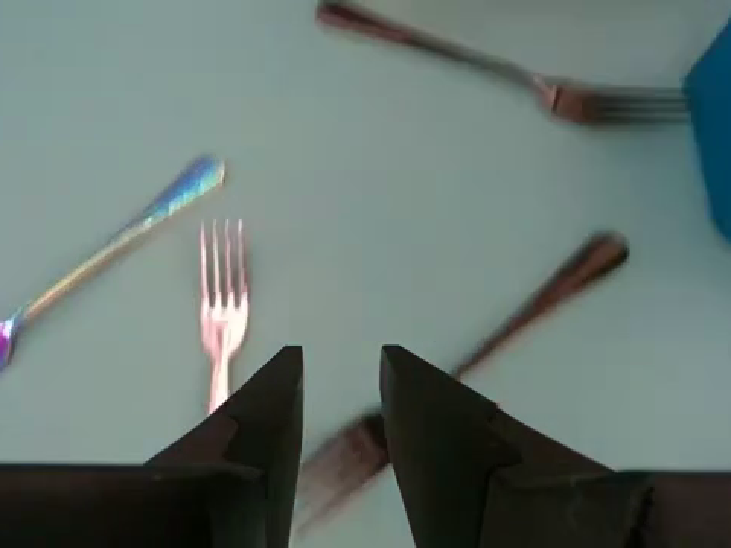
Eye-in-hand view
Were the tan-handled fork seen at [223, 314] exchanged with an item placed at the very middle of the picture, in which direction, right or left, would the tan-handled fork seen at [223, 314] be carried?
Right

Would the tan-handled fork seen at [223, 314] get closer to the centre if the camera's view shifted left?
Yes

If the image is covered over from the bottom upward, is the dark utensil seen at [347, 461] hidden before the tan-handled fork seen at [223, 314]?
Yes

